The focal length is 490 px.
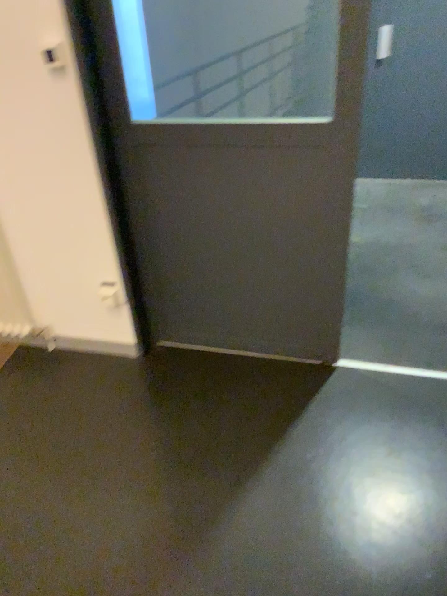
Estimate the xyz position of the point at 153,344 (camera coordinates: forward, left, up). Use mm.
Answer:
(2363, 330, -254)

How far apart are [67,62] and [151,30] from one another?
0.31m

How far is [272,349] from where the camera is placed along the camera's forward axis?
224 cm

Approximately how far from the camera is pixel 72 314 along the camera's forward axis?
2350 mm

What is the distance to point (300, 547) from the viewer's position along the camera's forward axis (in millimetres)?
1499

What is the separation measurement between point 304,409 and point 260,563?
64 cm

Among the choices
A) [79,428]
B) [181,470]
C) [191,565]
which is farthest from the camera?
[79,428]

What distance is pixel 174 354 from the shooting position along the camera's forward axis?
231 centimetres

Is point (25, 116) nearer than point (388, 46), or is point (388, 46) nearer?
point (25, 116)

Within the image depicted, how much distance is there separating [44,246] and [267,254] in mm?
983

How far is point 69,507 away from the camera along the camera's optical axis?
1667 mm

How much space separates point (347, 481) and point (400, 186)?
287 centimetres

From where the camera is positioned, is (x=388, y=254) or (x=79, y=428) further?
(x=388, y=254)

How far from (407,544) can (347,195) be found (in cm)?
115

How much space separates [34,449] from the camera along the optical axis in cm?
188

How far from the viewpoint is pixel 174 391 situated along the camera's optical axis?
210cm

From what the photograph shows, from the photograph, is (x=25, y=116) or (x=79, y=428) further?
(x=79, y=428)

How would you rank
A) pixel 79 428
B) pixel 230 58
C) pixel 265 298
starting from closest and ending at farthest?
pixel 230 58
pixel 79 428
pixel 265 298

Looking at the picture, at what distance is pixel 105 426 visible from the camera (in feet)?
6.43

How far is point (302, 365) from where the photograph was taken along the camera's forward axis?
2186mm

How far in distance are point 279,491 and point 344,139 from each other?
1.21 metres

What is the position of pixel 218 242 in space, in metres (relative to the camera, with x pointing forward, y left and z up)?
(2.03, 0.01, 0.20)

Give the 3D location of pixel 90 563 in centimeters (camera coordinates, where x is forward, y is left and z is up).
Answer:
(150, 40, -83)
